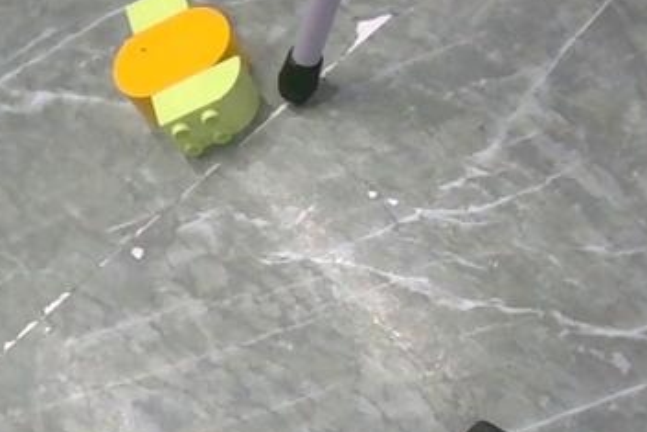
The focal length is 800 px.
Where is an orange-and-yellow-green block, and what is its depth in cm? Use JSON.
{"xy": [181, 65], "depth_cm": 39.0}
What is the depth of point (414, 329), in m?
0.354
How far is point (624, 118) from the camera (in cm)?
34.8
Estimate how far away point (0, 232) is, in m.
0.439
